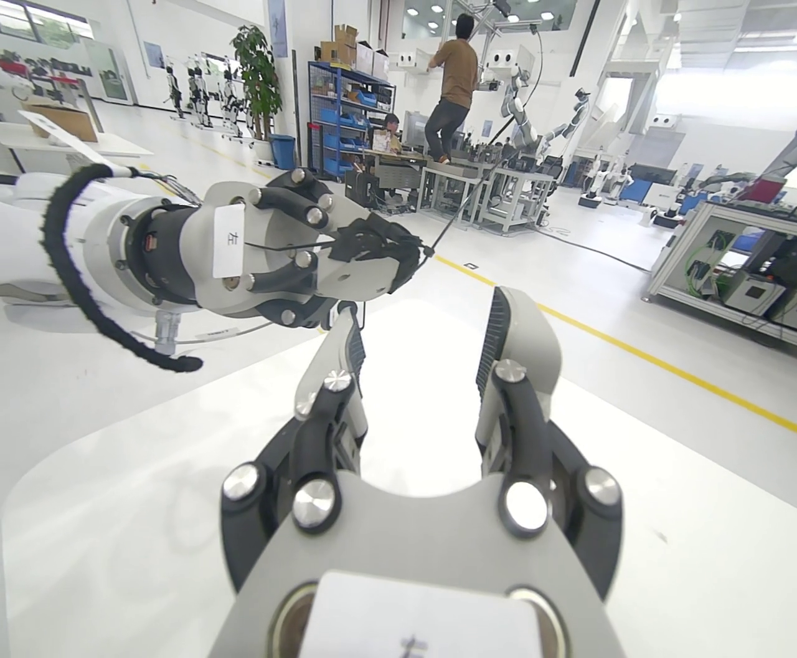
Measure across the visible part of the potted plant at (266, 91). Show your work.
True size: about 53.4 cm
Edge pixels: (246, 96), (279, 89)
Apparent size = sqrt((279 - 246)^2 + (96 - 89)^2) = 34 px
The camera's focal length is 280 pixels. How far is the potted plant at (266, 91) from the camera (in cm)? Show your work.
Distance from the camera = focal length * true size / apparent size = 280 * 53.4 / 34 = 439.8 cm
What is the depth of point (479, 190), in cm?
389.1
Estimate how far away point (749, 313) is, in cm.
228.0
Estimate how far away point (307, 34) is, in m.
3.89
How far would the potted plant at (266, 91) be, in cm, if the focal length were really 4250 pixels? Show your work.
Distance from the camera = focal length * true size / apparent size = 4250 * 53.4 / 34 = 6675.0 cm
